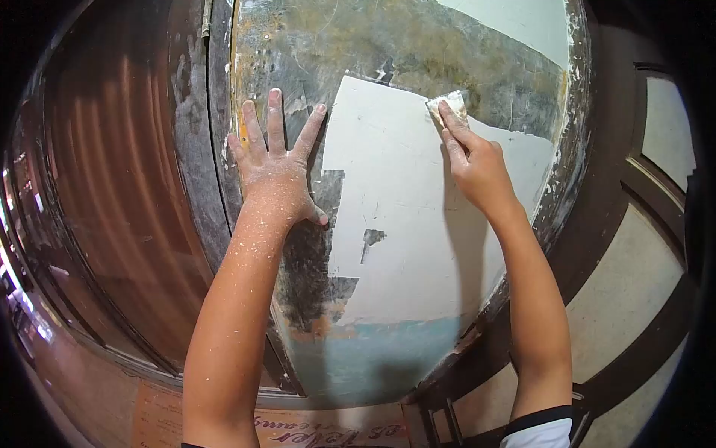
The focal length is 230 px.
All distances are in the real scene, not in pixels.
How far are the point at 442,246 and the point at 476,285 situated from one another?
197 millimetres

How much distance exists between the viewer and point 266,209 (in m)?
0.207

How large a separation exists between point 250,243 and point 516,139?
0.422 m

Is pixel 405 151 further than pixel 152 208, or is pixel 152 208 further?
pixel 152 208

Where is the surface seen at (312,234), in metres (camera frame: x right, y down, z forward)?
(-0.072, 0.017, 0.361)

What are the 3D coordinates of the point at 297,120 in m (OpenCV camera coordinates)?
(-0.075, -0.130, 0.263)

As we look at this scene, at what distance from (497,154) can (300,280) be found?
1.250ft

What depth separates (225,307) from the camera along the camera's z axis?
0.557 feet

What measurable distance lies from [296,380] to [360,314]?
51.3 cm

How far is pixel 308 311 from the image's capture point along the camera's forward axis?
1.547 ft

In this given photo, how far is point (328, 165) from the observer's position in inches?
11.94

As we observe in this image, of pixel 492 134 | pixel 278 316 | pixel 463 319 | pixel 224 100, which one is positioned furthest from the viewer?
pixel 463 319

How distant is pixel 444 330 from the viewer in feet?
2.033

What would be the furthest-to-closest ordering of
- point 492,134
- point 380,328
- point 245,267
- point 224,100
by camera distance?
point 380,328 > point 492,134 > point 224,100 > point 245,267

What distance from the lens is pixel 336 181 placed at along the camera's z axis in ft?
1.046

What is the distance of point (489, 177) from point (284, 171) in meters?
0.236

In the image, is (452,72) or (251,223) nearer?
(251,223)

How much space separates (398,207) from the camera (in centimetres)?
35.6

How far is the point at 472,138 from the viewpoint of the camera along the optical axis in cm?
24.5

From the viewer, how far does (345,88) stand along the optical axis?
249 millimetres

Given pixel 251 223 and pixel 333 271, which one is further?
pixel 333 271

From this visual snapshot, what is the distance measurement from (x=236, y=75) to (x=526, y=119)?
0.445 meters

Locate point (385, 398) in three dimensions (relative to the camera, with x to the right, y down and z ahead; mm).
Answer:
(171, 1000, 1043)
